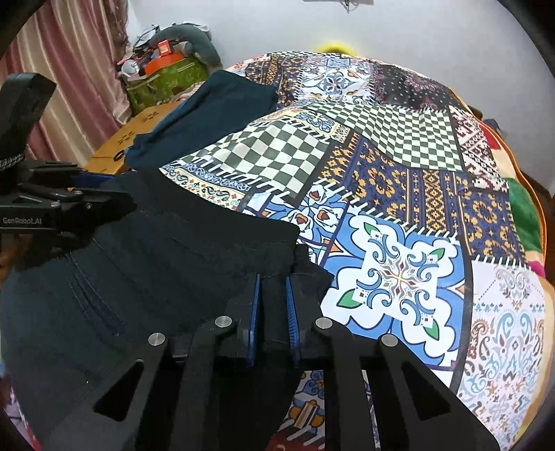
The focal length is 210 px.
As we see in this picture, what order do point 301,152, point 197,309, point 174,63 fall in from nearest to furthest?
1. point 197,309
2. point 301,152
3. point 174,63

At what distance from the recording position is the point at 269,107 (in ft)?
1.343

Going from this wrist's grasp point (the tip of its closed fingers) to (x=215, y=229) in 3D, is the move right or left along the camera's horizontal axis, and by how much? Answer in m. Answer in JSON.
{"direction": "left", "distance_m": 0.043}

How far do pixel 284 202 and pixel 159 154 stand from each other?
28.6 centimetres

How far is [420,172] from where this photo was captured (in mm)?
240

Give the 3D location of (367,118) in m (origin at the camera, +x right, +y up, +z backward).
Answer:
(0.159, 0.186, -0.295)

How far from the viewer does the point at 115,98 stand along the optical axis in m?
1.141

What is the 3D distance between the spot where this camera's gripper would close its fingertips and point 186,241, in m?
0.071

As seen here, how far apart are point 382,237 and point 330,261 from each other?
0.199 ft

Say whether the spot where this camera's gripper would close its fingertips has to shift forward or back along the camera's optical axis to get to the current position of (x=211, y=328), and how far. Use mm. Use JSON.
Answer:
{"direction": "back", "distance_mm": 57}

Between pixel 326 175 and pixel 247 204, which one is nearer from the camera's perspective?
pixel 247 204

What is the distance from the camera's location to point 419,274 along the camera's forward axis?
149mm

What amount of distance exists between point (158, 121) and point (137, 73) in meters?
1.129

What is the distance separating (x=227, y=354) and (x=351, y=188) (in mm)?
193

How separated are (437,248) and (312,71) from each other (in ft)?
1.801

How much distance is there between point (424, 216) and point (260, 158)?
19.3 cm

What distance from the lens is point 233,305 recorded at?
3.41 inches

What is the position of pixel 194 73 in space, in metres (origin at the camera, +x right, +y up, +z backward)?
(-0.573, 1.158, -1.201)

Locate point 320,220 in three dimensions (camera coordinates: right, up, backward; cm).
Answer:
(4.3, 0.9, -18.7)

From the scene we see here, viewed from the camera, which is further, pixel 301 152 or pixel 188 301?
pixel 301 152

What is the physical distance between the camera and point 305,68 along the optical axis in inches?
18.53

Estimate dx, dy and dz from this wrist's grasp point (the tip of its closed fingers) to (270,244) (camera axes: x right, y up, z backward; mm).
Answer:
(-2, 27, -16)

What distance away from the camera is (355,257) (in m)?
0.159

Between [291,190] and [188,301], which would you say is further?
[291,190]

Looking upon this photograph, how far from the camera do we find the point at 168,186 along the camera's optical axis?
181mm

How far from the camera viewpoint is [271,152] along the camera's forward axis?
0.736 ft

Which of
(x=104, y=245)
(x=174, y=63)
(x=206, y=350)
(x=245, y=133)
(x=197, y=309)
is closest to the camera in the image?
(x=206, y=350)
